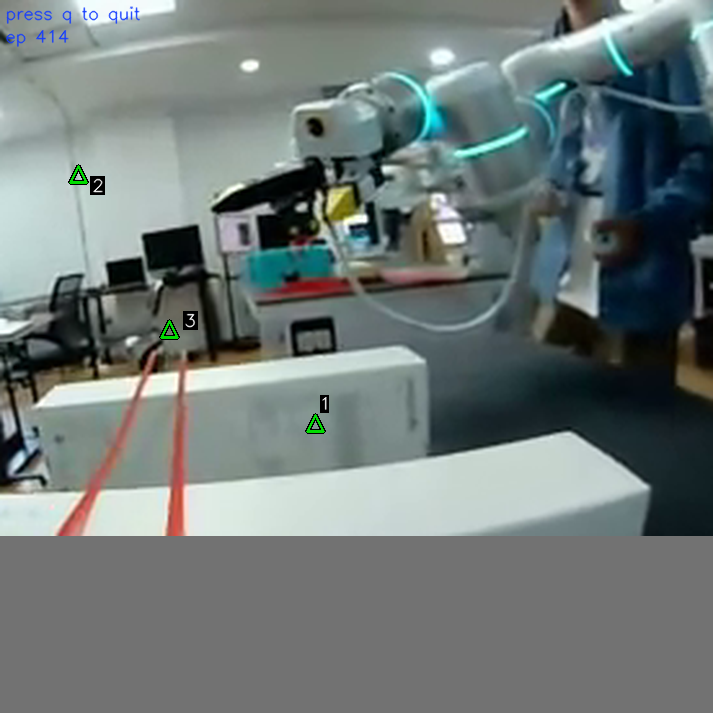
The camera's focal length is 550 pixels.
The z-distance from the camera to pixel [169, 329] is 4.83 m.
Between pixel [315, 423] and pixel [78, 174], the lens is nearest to pixel [315, 423].
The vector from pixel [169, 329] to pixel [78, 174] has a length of 1.82 m.
